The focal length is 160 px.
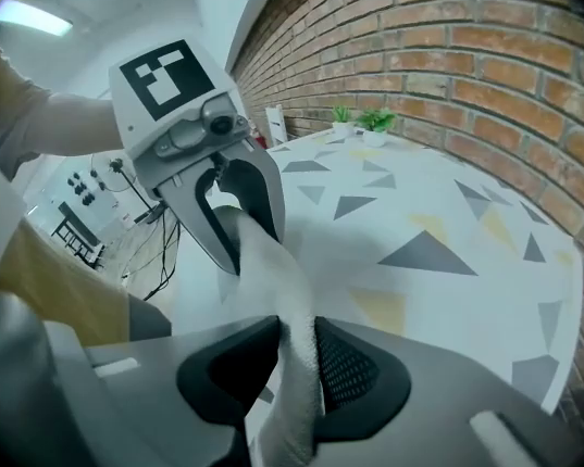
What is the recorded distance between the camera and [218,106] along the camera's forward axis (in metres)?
0.095

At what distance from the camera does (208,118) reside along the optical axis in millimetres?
95

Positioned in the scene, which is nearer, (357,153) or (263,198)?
(263,198)

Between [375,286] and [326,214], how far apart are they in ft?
0.392

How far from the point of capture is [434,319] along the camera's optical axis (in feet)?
0.333

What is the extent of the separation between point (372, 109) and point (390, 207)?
414mm

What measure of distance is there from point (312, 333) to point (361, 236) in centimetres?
12.9

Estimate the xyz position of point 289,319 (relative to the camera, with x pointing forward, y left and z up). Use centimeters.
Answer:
(10.3, 0.2, -5.9)

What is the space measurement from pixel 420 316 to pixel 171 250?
76.49 inches

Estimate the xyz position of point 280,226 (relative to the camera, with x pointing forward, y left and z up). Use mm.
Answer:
(153, 11, 7)

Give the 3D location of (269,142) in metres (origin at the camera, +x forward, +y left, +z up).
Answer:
(1.654, 0.255, 0.992)

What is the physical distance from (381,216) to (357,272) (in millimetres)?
91

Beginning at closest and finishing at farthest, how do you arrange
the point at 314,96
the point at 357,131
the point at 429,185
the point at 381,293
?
the point at 381,293, the point at 429,185, the point at 357,131, the point at 314,96

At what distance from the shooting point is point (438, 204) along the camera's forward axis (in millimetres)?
185

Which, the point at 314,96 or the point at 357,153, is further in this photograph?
the point at 314,96

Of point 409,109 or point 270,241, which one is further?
point 409,109

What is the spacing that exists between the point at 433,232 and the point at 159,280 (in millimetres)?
1805

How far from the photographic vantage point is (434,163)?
25.9 cm

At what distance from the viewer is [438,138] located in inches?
10.62

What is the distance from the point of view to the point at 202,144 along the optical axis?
112 millimetres

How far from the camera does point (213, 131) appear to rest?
4.20 inches

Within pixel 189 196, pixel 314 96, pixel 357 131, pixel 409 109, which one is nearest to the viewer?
pixel 189 196

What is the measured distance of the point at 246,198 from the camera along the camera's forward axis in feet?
0.571
